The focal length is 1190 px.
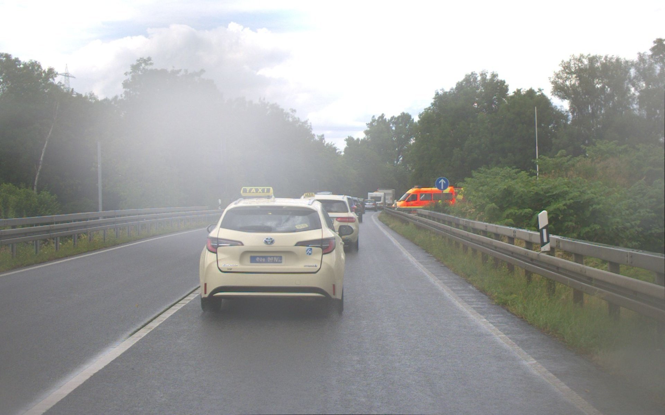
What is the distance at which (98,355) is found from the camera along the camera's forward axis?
36.2ft

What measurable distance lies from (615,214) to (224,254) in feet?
95.9

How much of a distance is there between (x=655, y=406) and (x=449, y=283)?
11.6m

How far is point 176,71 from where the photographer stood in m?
79.6

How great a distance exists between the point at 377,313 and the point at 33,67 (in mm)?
66415

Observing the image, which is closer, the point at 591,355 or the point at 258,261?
the point at 591,355

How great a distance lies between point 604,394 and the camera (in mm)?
9106

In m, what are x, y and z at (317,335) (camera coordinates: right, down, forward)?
(-0.15, 1.49, 13.40)

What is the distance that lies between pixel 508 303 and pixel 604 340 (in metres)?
4.53

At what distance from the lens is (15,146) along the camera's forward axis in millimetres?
77705

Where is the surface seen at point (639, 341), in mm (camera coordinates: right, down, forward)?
(2983, 1324, 11435)

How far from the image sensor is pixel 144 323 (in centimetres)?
1362

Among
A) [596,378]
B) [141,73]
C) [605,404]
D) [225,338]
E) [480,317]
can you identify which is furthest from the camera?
[141,73]

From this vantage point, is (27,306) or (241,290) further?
(27,306)

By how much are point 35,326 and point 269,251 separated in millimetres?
2725

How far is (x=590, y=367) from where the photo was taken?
1083 centimetres

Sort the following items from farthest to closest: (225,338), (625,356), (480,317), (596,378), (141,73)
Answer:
(141,73), (480,317), (225,338), (625,356), (596,378)

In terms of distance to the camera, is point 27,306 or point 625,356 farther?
point 27,306

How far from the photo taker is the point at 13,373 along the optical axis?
31.8ft

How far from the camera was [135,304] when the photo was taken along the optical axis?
52.2ft

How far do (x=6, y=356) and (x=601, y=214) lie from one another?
3136cm

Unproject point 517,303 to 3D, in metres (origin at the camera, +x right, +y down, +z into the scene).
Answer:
(2.56, 1.36, 16.19)

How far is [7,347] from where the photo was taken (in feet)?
37.4
